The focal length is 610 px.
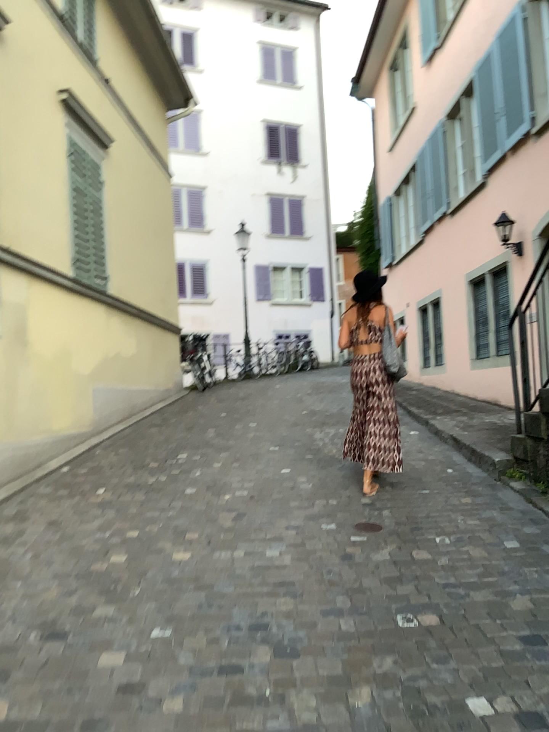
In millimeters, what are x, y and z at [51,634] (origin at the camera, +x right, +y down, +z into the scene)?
(-945, 1179, 2609)

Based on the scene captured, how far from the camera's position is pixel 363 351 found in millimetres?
4730

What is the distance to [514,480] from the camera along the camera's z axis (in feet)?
15.1

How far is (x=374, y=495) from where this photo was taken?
4.43 m

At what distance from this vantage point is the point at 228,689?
223cm

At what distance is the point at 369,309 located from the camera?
4.68 meters

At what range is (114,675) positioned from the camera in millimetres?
2322

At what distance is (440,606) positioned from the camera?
2.81 meters

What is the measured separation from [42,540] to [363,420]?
2.41 meters

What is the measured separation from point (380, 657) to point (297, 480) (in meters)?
2.47

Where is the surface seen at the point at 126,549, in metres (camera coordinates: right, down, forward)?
(-0.85, 1.10, 3.53)

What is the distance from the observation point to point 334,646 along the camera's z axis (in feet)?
8.19

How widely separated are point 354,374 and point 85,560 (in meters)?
2.39

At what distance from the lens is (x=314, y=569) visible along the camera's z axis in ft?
10.6

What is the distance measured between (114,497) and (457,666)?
2.84m

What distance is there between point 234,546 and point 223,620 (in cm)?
84

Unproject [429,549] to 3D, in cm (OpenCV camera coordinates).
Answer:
(88, 108, 345)
